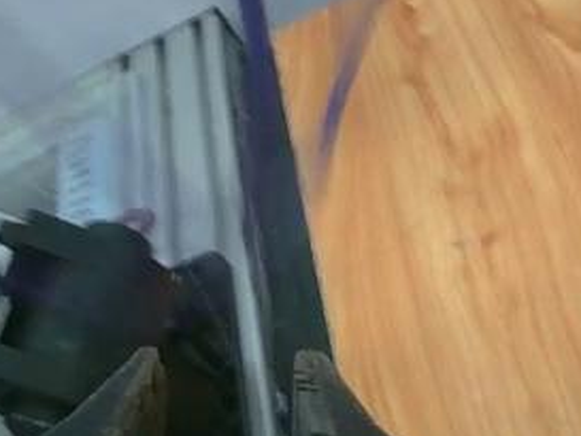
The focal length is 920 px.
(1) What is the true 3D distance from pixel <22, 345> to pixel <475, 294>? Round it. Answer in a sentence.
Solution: The estimated distance from pixel <475, 294> to pixel <22, 345> is 21 centimeters.
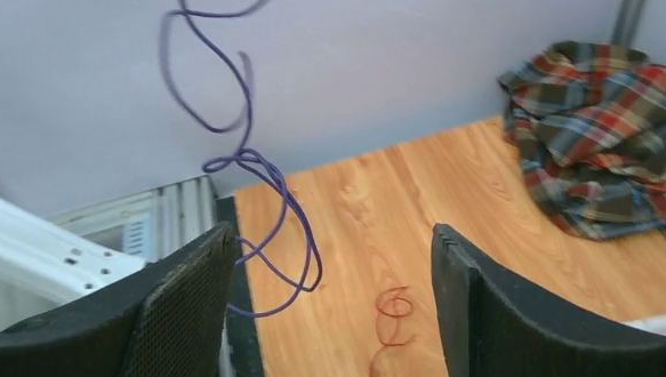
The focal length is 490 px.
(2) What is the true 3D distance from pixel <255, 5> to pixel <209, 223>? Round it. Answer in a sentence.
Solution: The estimated distance from pixel <209, 223> to pixel <255, 5> is 31 centimeters.
